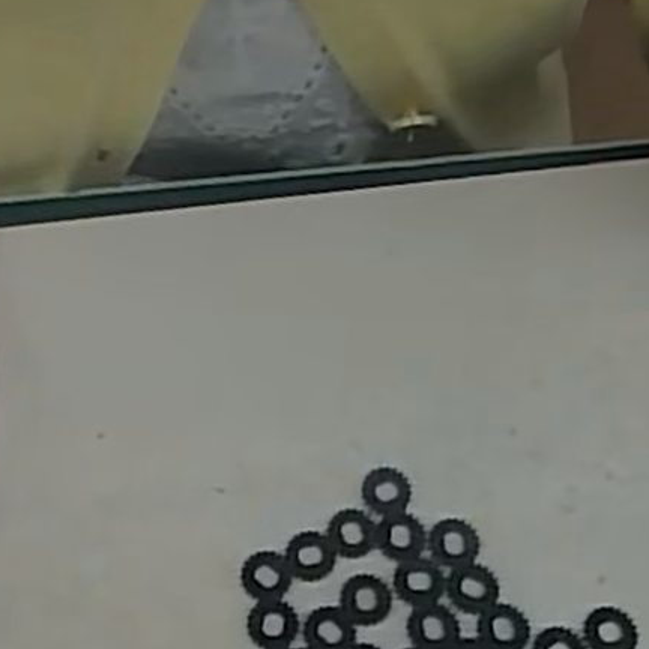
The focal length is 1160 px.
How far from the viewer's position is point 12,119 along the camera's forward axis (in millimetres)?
274

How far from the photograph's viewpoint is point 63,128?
279mm

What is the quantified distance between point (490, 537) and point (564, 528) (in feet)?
0.05

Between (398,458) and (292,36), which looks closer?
(398,458)

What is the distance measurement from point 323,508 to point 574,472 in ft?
0.18

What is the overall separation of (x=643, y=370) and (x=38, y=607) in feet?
0.47

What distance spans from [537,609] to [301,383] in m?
0.07

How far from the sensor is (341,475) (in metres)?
0.25

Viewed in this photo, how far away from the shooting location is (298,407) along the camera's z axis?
10.09 inches

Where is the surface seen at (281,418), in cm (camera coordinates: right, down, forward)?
(-1.0, 2.1, 25.6)

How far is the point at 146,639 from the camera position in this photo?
0.23 meters

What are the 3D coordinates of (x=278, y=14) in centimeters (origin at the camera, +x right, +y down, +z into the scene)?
(-1.1, -7.2, 27.3)

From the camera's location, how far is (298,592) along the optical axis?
0.24 metres

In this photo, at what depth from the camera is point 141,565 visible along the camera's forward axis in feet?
0.79

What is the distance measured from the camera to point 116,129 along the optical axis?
280mm

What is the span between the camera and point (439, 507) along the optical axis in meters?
0.25

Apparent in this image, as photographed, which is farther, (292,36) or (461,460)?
(292,36)

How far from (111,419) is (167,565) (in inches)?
1.43

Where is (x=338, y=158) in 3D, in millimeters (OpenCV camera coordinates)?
(4, -45, 318)

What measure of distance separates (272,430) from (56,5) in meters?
0.11

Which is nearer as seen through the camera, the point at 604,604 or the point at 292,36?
the point at 604,604
